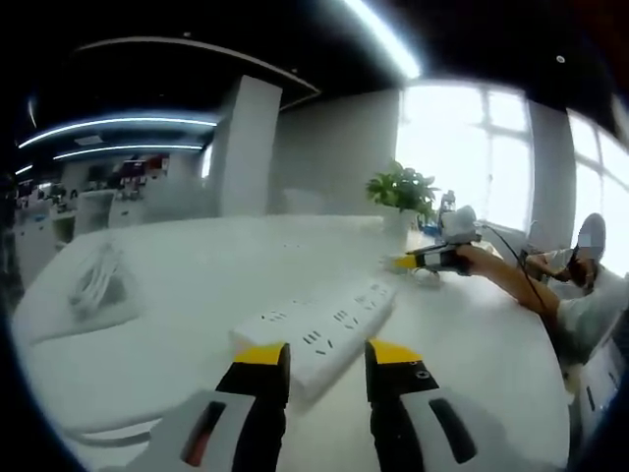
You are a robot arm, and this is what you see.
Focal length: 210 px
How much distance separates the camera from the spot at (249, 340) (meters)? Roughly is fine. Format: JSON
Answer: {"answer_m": 0.14}
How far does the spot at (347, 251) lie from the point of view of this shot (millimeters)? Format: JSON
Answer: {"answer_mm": 550}
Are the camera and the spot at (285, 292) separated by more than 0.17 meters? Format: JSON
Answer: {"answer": true}
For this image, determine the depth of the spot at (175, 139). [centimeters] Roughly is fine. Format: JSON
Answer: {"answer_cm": 340}
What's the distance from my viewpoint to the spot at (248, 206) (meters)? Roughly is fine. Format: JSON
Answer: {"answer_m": 2.76}
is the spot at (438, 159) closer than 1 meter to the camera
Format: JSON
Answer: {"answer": false}
